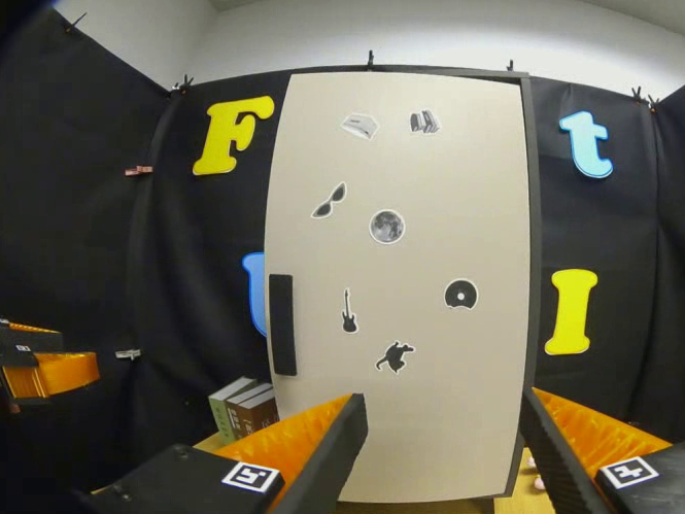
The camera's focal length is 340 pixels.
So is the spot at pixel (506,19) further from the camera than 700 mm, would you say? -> Yes.
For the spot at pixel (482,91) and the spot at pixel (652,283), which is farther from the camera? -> spot at pixel (652,283)
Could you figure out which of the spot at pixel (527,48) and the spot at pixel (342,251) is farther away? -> spot at pixel (527,48)
